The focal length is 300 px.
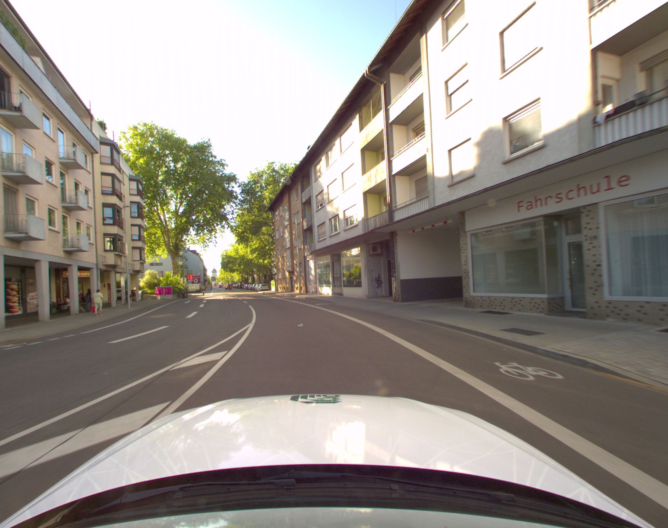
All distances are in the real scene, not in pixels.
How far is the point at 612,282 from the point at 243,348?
9314mm

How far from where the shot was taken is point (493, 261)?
12.6 meters

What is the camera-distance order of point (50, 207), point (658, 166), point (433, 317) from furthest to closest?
point (50, 207)
point (433, 317)
point (658, 166)

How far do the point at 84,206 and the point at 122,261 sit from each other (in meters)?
12.4

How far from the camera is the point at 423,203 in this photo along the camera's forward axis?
14.6 meters

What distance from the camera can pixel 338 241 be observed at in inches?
945

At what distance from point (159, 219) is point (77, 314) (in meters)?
39.4

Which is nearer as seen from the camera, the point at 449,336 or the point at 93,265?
the point at 449,336

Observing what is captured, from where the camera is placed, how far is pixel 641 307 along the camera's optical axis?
24.8 feet

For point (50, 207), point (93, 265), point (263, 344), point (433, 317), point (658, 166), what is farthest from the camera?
point (93, 265)

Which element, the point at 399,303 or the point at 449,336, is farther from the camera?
the point at 399,303

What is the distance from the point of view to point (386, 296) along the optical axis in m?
18.4

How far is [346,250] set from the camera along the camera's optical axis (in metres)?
22.6

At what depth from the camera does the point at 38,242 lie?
15613mm

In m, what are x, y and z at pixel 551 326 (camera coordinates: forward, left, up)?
(7.62, -5.13, -1.48)

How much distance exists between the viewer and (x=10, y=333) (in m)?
10.8

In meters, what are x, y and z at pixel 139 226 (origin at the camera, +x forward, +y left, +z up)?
(34.33, 22.92, 4.34)

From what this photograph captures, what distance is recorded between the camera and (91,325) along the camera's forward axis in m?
12.7

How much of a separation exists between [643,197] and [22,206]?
2416 centimetres

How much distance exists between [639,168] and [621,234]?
1.70m

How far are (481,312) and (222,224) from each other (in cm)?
5596

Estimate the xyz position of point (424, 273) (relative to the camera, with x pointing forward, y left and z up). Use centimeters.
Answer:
(1706, -484, -54)

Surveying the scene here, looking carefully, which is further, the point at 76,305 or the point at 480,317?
the point at 76,305
